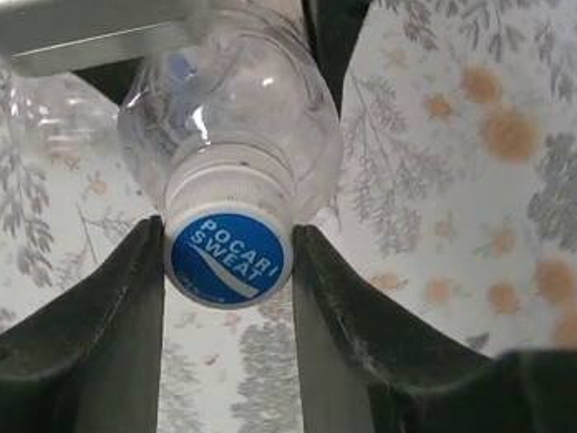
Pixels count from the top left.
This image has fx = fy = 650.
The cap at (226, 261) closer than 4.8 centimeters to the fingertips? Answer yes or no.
yes
